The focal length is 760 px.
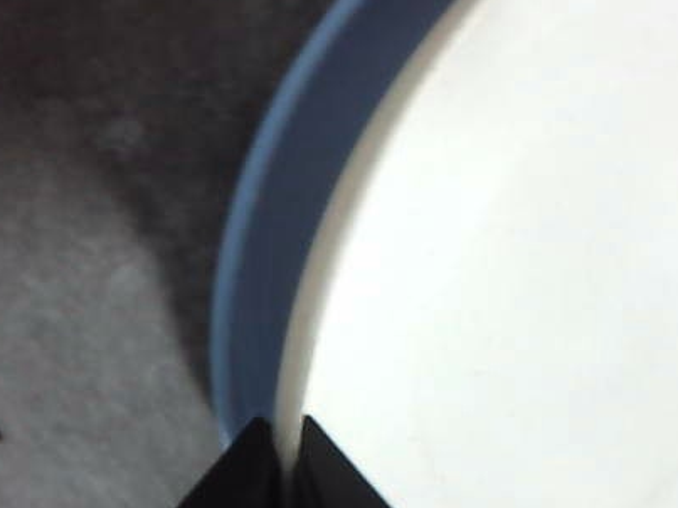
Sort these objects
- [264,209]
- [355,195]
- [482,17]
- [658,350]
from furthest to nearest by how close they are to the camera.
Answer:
[658,350]
[264,209]
[482,17]
[355,195]

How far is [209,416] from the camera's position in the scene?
18.3 centimetres

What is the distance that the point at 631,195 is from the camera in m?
0.167

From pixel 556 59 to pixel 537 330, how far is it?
58 mm

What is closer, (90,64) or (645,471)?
(90,64)

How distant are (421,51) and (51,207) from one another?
0.274 ft

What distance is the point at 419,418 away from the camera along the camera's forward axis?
0.499ft

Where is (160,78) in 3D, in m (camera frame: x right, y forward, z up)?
(-0.036, 0.153, 0.036)

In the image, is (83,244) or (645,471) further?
(645,471)

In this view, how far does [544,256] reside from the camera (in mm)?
159

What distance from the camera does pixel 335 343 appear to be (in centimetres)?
13.3

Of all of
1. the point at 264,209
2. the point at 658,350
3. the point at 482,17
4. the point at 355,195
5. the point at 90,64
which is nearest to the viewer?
the point at 355,195

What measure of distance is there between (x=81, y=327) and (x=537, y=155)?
100 mm

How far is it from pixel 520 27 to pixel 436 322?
0.055 m

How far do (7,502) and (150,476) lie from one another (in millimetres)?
32

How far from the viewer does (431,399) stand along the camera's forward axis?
6.02 inches

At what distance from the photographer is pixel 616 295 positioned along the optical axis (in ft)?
0.579

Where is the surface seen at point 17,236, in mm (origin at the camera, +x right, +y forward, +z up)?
(-64, 149, 4)

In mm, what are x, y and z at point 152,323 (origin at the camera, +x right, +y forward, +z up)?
(-42, 168, -16)

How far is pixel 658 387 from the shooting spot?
0.648 feet

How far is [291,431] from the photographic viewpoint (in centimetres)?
10.4

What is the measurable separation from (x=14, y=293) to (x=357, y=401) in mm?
73
